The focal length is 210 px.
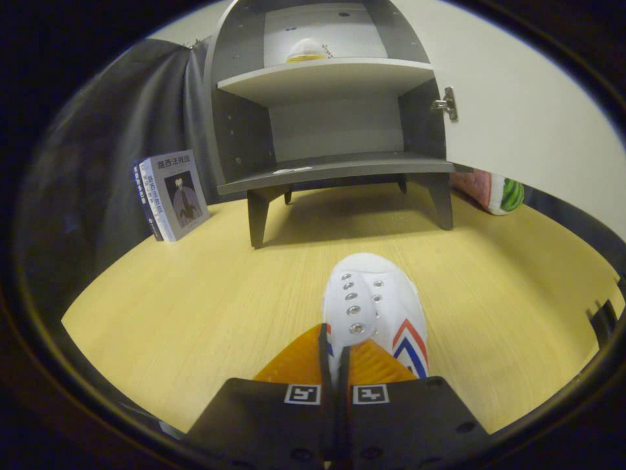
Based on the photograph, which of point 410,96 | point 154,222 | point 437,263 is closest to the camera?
point 437,263

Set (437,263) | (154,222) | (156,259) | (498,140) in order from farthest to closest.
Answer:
(154,222) > (156,259) > (437,263) > (498,140)

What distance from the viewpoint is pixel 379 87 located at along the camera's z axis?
1.110 feet

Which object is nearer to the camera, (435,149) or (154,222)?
(435,149)

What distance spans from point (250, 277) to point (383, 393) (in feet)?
0.880

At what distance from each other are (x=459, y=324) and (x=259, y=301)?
0.228 metres

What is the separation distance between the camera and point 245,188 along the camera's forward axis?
30.6 centimetres

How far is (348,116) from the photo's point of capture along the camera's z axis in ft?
1.502

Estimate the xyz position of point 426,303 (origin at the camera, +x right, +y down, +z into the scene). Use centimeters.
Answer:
(12.1, 8.5, 19.5)

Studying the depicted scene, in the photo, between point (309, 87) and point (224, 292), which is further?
point (309, 87)

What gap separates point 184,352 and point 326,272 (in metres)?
0.220

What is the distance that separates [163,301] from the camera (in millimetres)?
261

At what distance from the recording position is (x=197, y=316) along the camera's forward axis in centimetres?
22.7

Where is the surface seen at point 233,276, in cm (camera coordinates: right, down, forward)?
(-12.2, 7.0, 30.5)

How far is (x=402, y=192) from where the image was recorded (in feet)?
1.936

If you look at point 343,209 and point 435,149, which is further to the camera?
point 343,209

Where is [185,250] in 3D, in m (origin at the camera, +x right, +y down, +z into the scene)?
(-0.294, 0.036, 0.427)

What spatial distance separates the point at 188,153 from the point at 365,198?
534mm

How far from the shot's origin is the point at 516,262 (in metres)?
0.209

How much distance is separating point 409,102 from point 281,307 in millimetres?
509

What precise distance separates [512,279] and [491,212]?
10.51 inches

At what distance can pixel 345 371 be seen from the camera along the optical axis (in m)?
0.084

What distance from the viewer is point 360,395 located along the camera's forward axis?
5.7cm
